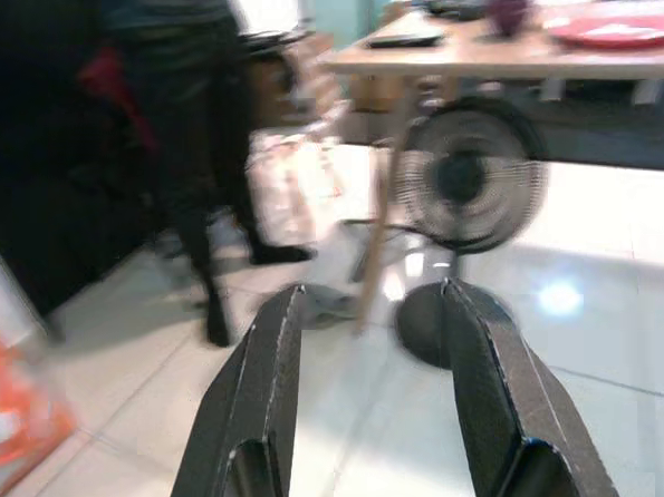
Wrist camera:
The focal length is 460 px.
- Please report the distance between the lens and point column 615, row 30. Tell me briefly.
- Roughly 77.5 centimeters.
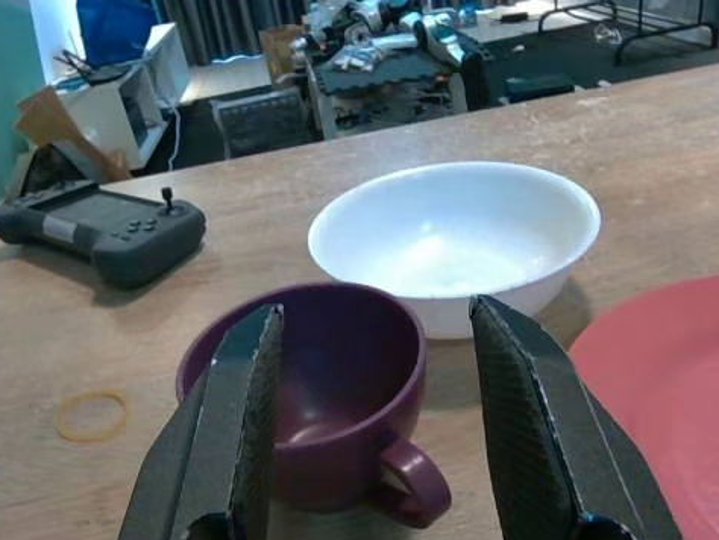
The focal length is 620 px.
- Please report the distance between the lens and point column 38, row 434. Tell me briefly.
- Roughly 31.9 centimeters.
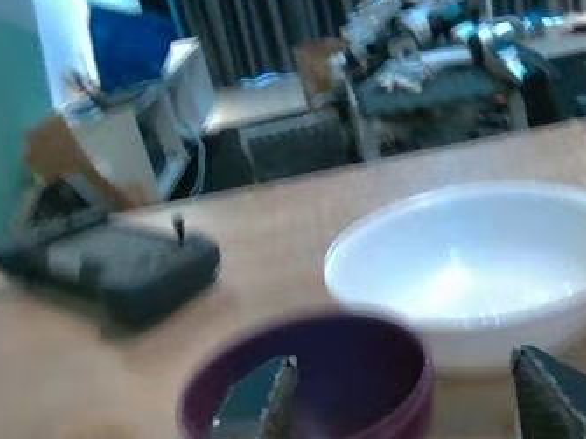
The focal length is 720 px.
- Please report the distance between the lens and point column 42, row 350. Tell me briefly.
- Roughly 47.4 centimeters.
